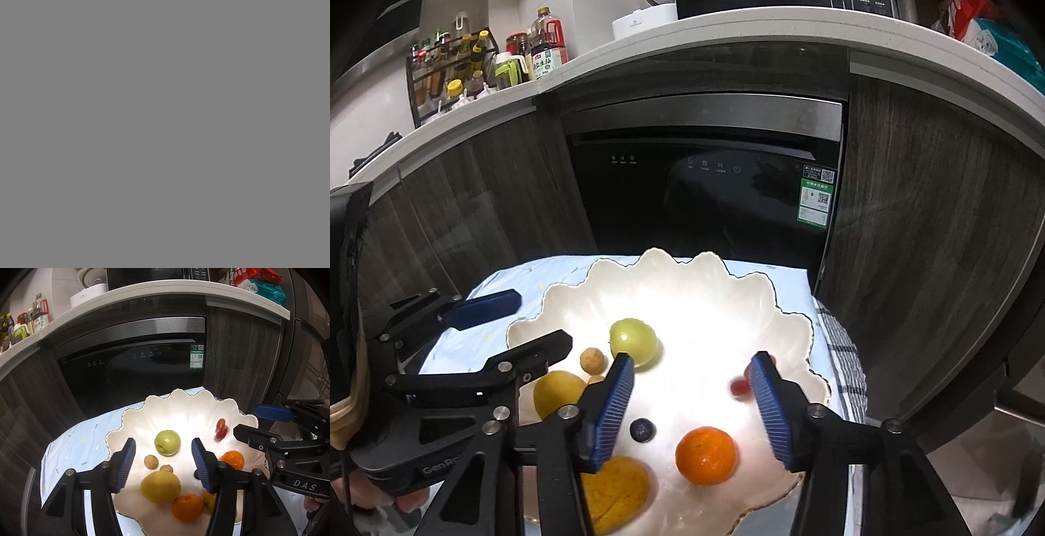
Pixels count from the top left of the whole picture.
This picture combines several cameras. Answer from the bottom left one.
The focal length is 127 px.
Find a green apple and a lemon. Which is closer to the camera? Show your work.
Green apple: pixel (167, 442), depth ≈ 21.1 cm
Lemon: pixel (160, 487), depth ≈ 14.6 cm
Depths: 14.6 < 21.1
Closer to the camera: lemon
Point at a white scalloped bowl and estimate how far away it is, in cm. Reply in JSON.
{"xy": [144, 410], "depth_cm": 26.3}
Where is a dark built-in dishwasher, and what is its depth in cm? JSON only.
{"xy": [132, 367], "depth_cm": 41.5}
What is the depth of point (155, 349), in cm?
36.9
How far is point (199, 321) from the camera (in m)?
0.295
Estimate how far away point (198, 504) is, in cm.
12.7
